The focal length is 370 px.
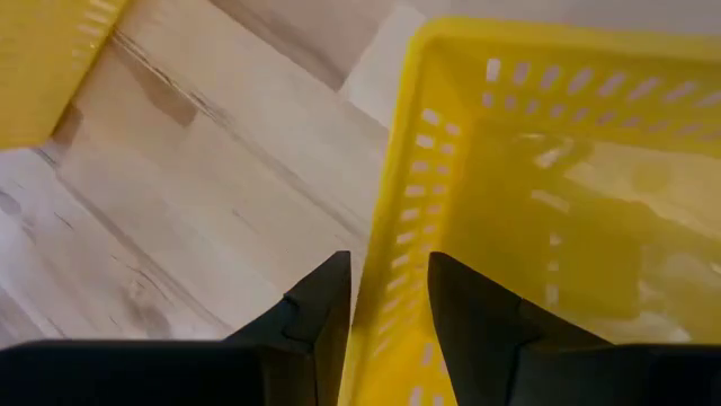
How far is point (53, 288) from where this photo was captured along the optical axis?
0.717 feet

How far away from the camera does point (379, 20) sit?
0.472ft

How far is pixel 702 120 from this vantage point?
3.92 inches

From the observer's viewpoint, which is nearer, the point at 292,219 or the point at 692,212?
the point at 692,212

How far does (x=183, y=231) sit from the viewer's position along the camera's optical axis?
18.3 cm

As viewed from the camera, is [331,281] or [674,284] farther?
[674,284]

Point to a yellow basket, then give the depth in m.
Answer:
(541, 203), 0.128 m

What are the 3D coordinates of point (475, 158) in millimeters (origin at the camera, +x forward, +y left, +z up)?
(133, -41, 17)

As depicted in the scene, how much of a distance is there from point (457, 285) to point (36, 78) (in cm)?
21.8

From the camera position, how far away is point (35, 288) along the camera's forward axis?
0.223m

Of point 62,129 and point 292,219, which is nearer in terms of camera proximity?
point 292,219

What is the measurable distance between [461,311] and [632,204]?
0.083 metres

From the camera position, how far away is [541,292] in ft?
0.426

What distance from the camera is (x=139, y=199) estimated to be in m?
0.191

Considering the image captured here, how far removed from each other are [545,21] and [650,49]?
5.5 cm

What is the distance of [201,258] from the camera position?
0.181 metres

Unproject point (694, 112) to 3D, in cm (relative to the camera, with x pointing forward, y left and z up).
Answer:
(9.7, -8.9, 2.5)
